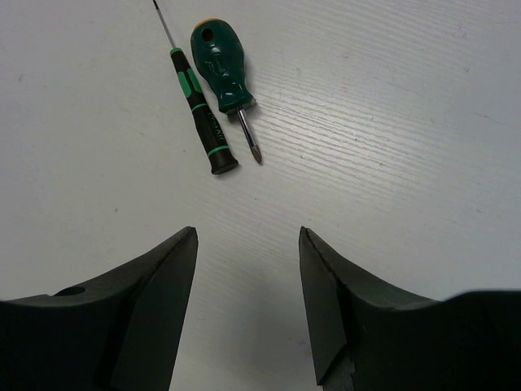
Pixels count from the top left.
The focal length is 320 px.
**Counting pixel rows from the top of the image, which of the thin green-and-black screwdriver seen at (223,162) or the stubby green screwdriver seen at (217,52) has the lower row index? Format: JSON**
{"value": "the stubby green screwdriver"}

**With scissors working up from the picture's bottom, which of the stubby green screwdriver seen at (217,52) or the thin green-and-black screwdriver seen at (223,162) do they reach first? Format: JSON**
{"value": "the thin green-and-black screwdriver"}

